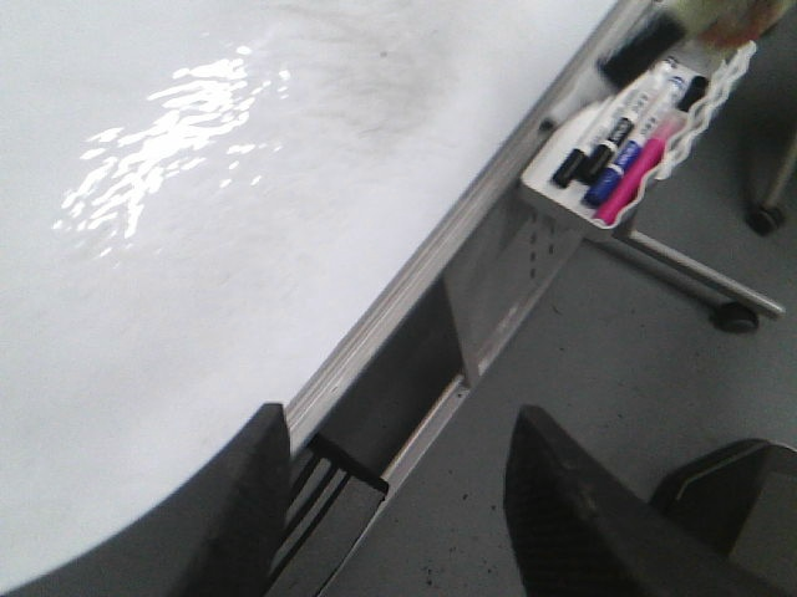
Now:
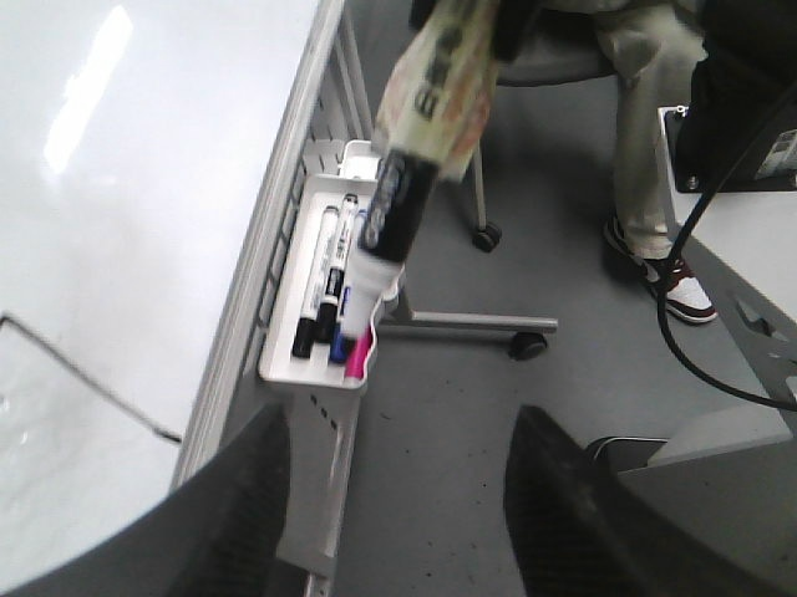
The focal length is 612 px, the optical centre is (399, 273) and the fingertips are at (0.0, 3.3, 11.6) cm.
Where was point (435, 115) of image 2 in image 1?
out of view
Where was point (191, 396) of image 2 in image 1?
[502, 137]
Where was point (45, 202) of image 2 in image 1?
out of view
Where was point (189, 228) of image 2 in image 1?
out of view
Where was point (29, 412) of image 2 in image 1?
[397, 74]
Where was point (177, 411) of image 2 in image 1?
[488, 143]
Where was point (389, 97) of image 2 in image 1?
out of view
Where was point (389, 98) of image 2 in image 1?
out of view
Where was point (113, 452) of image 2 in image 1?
[438, 144]
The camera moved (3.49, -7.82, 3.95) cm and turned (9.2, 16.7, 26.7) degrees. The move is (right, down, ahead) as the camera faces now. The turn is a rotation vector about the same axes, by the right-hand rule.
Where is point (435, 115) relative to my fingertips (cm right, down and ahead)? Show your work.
Match in image 1: out of view, so can't triangulate
Depth ≈ 15.3 cm
Right of the camera = (x - centre x) · depth / focal length = (435 - 399) · 15.3 / 612 = 0.9 cm
Down from the camera = (y - centre y) · depth / focal length = (115 - 273) · 15.3 / 612 = -4.0 cm
From the fingertips = (right, down, depth) - fingertips = (0.9, -4.0, 15.3) - (0.0, 3.3, 11.6) = (0.9, -7.3, 3.7) cm
Between the fingers? no
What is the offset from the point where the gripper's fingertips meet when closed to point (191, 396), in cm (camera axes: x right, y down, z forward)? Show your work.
Match in image 1: (502, 137)
Lens distortion: small
With the camera's turn undone = (502, 137) rotated by (-9.2, -16.7, -26.7) degrees = (279, 244)
Disparity in y = 244 - 396 = -152 px
Pixels from centre = 244 - 273 = -29 px
Depth = (focal length · move down - pixels from centre · move ahead) / disparity = (612 · (-7.82) - (-29) · 3.95) / (-152) = (-4785.84 - (-114.55)) / (-152) = -4671.29 / (-152) = 30.7 cm
Right of the camera = (x - centre x) · depth / focal length = (191 - 399) · 30.7 / 612 = -10.4 cm
Down from the camera = (y - centre y) · depth / focal length = (396 - 273) · 30.7 / 612 = 6.2 cm
From the fingertips = (right, down, depth) - fingertips = (-10.4, 6.2, 30.7) - (0.0, 3.3, 11.6) = (-10.4, 2.9, 19.1) cm
Between the fingers? no
